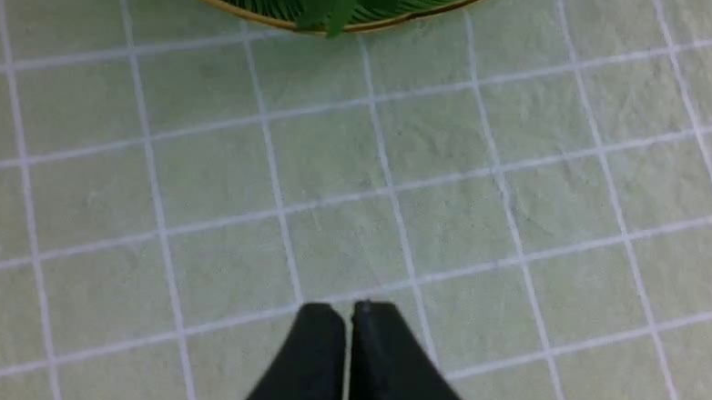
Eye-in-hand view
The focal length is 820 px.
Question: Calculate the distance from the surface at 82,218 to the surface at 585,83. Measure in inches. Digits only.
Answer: 8.9

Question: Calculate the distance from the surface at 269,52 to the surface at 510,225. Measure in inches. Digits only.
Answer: 5.0

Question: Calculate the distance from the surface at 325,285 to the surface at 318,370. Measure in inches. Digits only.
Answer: 9.5

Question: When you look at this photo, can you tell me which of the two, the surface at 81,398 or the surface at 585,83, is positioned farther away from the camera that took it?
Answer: surface at 585,83

